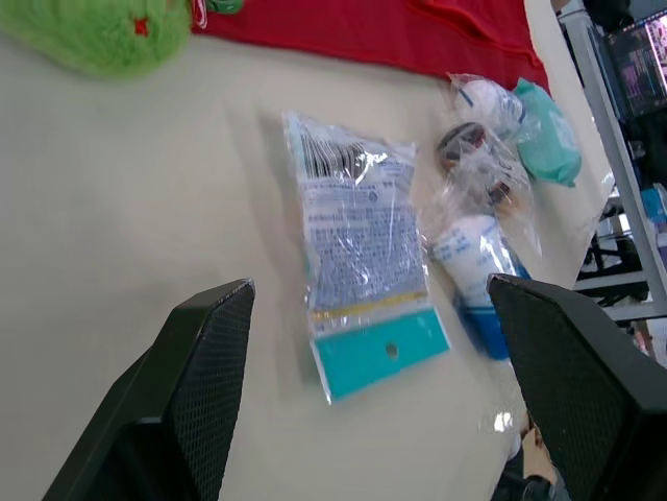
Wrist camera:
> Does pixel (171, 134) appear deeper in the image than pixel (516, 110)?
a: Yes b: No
b
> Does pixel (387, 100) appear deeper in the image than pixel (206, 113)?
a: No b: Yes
b
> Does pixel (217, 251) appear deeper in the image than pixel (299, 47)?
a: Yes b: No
b
